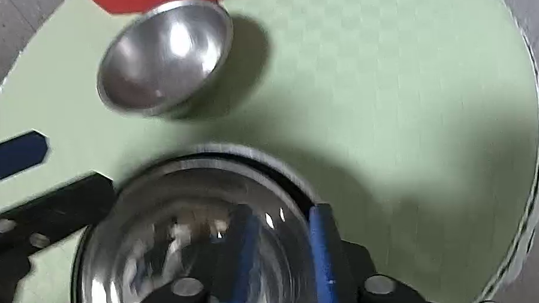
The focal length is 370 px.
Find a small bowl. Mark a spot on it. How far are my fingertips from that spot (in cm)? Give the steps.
Where the fingertips would meet: pixel (277, 223), depth ~ 12.9 cm
Small bowl: pixel (174, 48), depth ~ 30.9 cm
Ahead = object depth - fingertip depth = 30.9 - 12.9 = 18.0 cm
Right of the fingertips ~ -8.7 cm
Down from the fingertips ~ -9.8 cm
Total distance = sqrt(ahead**2 + right**2 + down**2) = sqrt(18.0**2 + (-8.7)**2 + (-9.8)**2) = 22.3 cm
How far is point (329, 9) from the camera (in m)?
0.308
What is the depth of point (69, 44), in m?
0.385
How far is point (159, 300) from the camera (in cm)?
7.2
